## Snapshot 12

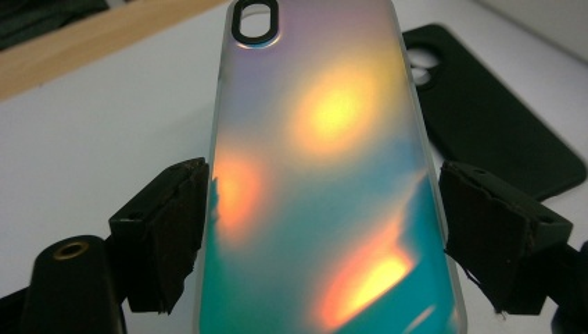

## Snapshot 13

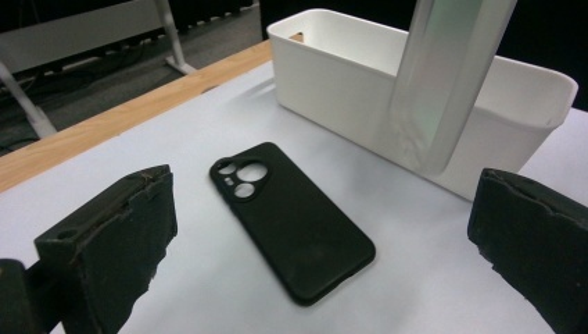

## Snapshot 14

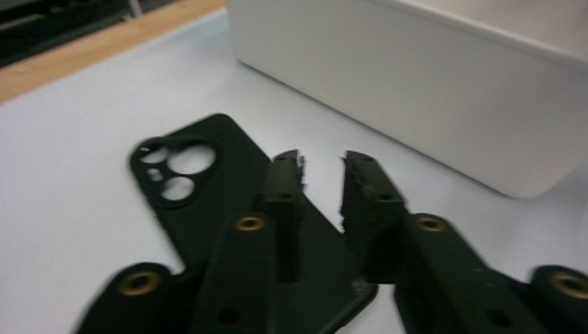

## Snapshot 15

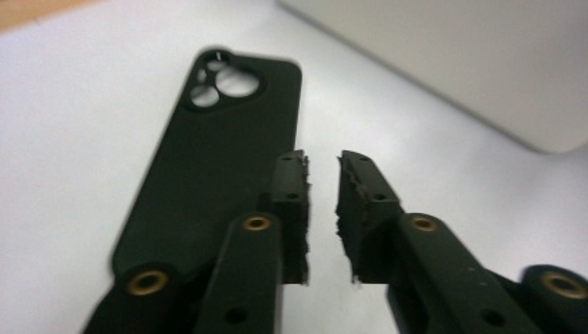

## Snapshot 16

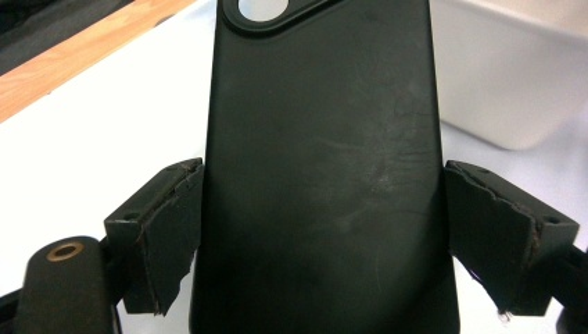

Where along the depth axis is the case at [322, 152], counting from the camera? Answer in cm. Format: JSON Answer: {"estimate_cm": 8.5}
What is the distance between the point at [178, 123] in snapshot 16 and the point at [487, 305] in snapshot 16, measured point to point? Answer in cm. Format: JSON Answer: {"estimate_cm": 24.6}
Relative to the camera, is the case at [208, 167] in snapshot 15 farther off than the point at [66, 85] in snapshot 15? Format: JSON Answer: {"estimate": false}
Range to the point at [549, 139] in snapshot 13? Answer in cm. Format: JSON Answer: {"estimate_cm": 34.0}
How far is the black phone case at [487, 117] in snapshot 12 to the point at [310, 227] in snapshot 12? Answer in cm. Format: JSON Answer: {"estimate_cm": 18.8}
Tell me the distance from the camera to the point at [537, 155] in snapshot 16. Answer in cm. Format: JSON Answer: {"estimate_cm": 22.3}
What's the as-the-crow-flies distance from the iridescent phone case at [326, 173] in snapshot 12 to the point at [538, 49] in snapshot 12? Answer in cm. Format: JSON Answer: {"estimate_cm": 27.5}
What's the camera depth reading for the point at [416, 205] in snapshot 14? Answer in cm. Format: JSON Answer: {"estimate_cm": 19.0}
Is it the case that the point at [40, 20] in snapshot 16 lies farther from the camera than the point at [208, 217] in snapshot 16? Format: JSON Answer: {"estimate": true}
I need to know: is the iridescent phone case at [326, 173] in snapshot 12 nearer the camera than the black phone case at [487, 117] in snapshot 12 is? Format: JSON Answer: {"estimate": true}
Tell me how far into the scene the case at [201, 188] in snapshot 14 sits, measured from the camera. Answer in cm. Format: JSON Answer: {"estimate_cm": 18.0}
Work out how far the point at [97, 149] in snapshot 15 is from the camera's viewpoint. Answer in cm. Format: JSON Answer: {"estimate_cm": 17.5}
